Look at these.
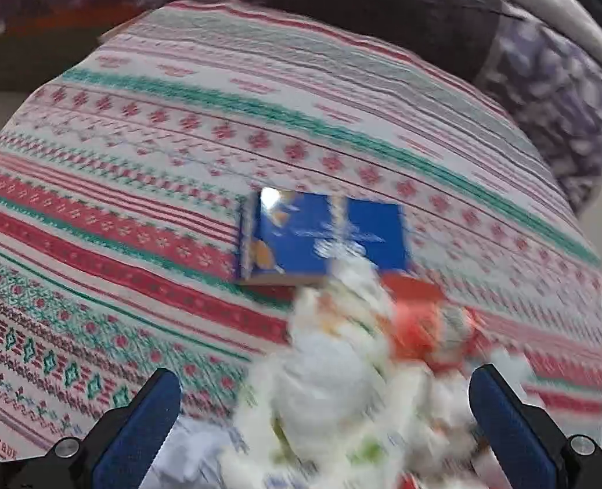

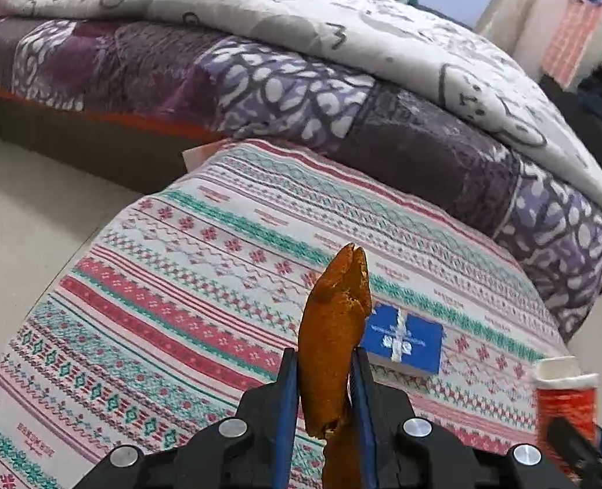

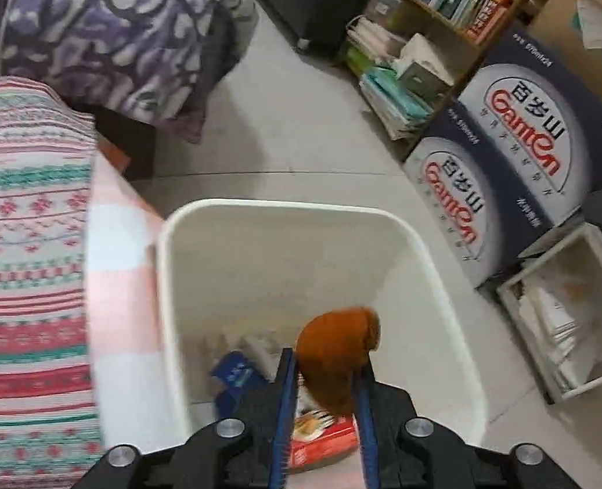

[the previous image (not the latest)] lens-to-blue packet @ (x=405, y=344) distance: 30.2 cm
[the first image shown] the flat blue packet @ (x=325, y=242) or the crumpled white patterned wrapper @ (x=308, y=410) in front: the crumpled white patterned wrapper
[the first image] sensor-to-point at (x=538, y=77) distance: 34.0 cm
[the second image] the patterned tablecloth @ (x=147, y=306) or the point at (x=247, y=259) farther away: the point at (x=247, y=259)
